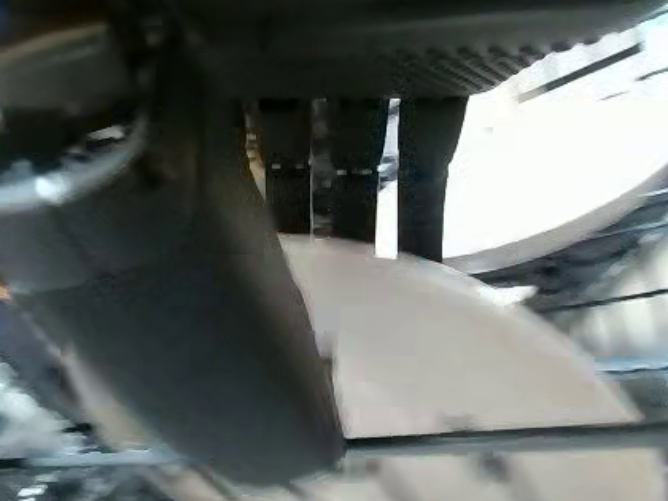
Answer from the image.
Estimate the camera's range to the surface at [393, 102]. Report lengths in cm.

Roughly 14.3 centimetres from the viewpoint.

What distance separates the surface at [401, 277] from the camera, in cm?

Approximately 10.6 centimetres.

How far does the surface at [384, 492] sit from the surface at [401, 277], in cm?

Just about 8.8 centimetres.

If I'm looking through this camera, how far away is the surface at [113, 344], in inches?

2.5 inches, roughly.

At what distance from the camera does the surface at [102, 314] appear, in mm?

60 millimetres or so.

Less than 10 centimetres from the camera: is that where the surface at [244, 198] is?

yes

